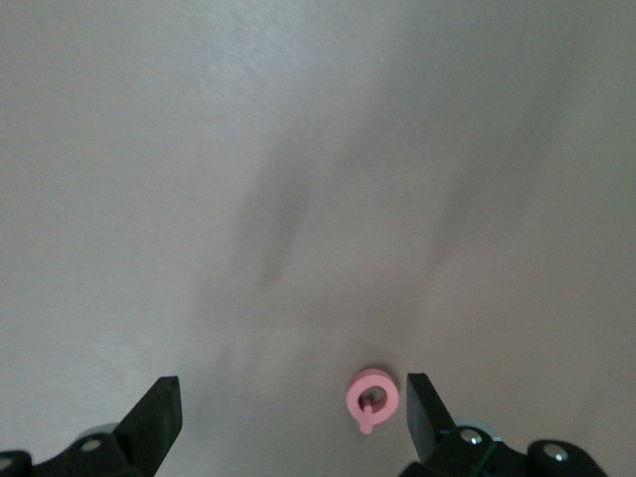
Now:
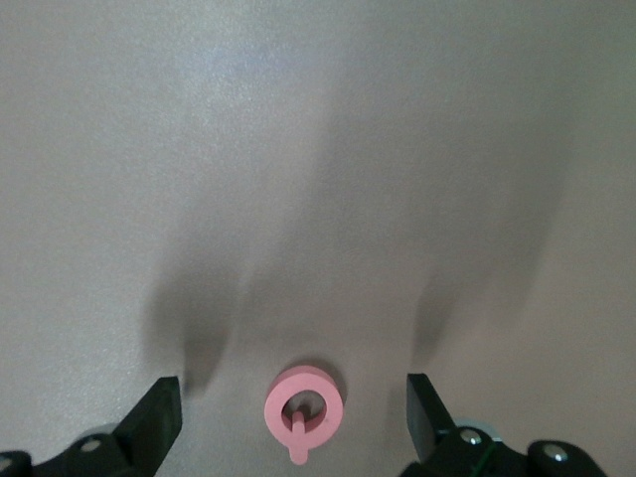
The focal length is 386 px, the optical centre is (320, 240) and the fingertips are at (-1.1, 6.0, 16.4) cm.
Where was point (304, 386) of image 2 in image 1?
[374, 383]
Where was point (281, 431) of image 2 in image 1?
[357, 411]
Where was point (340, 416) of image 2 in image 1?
[396, 404]
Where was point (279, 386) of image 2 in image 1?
[358, 381]
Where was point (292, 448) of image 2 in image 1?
[362, 423]
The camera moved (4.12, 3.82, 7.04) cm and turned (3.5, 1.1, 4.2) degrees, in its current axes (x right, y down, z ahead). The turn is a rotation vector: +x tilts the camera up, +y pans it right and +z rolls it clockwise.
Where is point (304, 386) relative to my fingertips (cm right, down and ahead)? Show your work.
In image 1: (374, 383)
Lens distortion: small
Corrected for the turn = (374, 383) rotated by (-3.5, -1.1, -4.2) degrees = (379, 406)
Shift in x = 379 − 304 = 75 px
Pixels from centre = 379 − 320 = 59 px
Depth = (focal length × move right − pixels from centre × move ahead) ÷ shift = (386 × 4.12 − 59 × 7.04) ÷ 75 = (1590.32 − 415.36) ÷ 75 = 1174.96 ÷ 75 = 15.7 cm
Right of the camera = (x − centre x) × depth ÷ focal length = (304 − 320) × 15.7 ÷ 386 = -0.7 cm
Down from the camera = (y − centre y) × depth ÷ focal length = (386 − 240) × 15.7 ÷ 386 = 5.9 cm
Offset = (right, down, depth) − fingertips = (-0.7, 5.9, 15.7) − (-1.1, 6.0, 16.4) = (0.4, -0.1, -0.7) cm
Between the fingers? yes
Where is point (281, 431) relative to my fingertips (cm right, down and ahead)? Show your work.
In image 1: (357, 411)
Lens distortion: small
Corrected for the turn = (357, 411) rotated by (-3.5, -1.1, -4.2) degrees = (364, 437)
Shift in x = 364 − 281 = 83 px
Pixels from centre = 364 − 320 = 44 px
Depth = (focal length × move right − pixels from centre × move ahead) ÷ shift = (386 × 4.12 − 44 × 7.04) ÷ 83 = (1590.32 − 309.76) ÷ 83 = 1280.56 ÷ 83 = 15.4 cm
Right of the camera = (x − centre x) × depth ÷ focal length = (281 − 320) × 15.4 ÷ 386 = -1.6 cm
Down from the camera = (y − centre y) × depth ÷ focal length = (431 − 240) × 15.4 ÷ 386 = 7.6 cm
Offset = (right, down, depth) − fingertips = (-1.6, 7.6, 15.4) − (-1.1, 6.0, 16.4) = (-0.5, 1.6, -1.0) cm
Between the fingers? maybe
